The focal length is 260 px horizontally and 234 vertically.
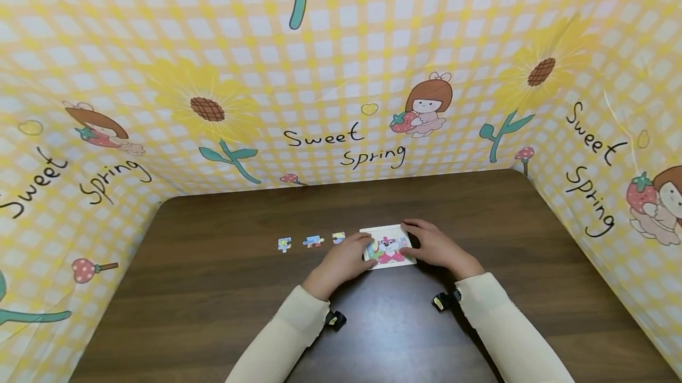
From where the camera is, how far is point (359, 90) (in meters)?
0.457

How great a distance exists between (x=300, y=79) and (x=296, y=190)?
0.387m

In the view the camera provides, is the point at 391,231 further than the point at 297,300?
Yes

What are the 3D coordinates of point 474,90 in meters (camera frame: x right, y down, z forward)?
(0.233, -0.215, 0.495)

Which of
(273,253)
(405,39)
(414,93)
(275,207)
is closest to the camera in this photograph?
(405,39)

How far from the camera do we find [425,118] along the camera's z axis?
1.772 ft

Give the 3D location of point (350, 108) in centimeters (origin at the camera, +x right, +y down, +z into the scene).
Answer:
(-0.2, -17.2, 48.3)

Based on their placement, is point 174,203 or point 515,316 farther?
point 174,203

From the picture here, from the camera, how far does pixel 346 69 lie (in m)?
0.416

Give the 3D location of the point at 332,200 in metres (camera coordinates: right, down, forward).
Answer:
(-0.053, 0.025, 0.711)

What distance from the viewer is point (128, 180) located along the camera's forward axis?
2.111 feet

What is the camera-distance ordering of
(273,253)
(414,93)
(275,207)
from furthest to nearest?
(275,207)
(273,253)
(414,93)

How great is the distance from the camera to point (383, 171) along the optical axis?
685 mm

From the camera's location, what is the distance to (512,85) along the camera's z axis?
502mm

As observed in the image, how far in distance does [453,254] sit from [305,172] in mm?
397

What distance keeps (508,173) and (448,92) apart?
0.389 meters

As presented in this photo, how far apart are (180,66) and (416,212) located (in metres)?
0.565

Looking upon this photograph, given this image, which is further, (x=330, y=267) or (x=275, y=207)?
(x=275, y=207)

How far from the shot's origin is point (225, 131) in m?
0.518

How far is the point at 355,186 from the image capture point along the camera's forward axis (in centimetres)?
75.3

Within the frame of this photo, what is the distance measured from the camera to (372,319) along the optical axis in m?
0.483

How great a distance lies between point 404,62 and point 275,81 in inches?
8.32

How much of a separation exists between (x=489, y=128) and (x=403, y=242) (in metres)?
0.349
